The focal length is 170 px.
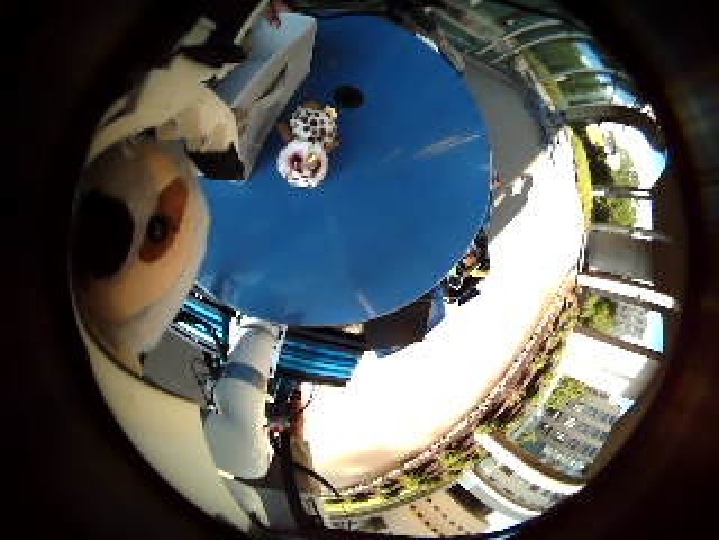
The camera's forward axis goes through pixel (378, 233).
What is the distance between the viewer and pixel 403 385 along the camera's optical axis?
1619 millimetres

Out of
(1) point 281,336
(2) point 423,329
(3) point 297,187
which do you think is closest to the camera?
(3) point 297,187

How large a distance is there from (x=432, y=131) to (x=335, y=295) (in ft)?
1.65

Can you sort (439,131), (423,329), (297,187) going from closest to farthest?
(297,187)
(439,131)
(423,329)

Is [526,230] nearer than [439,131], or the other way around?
[439,131]

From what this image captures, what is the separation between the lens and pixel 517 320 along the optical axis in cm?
255.3

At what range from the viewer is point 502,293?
2.15 meters

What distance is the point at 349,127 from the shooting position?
0.33 metres

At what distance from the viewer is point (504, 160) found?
1.88 metres

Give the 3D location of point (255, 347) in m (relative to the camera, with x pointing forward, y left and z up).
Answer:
(0.275, 0.257, -0.211)

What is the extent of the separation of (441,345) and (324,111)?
2.23 meters

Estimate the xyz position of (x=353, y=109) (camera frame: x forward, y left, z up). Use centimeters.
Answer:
(32.2, 5.2, 32.3)

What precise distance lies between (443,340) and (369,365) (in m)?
0.92

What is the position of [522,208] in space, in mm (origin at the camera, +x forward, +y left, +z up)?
(2165, -2390, 650)

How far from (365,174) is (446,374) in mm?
2631

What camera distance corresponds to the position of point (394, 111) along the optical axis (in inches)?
14.06

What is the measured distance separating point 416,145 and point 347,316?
459 millimetres

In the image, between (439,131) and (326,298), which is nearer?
(326,298)

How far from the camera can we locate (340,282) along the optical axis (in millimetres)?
360

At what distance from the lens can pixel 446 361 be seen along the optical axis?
1.83 m

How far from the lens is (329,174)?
32.6 centimetres

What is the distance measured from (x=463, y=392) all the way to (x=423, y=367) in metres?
1.58

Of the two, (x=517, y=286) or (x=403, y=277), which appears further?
(x=517, y=286)
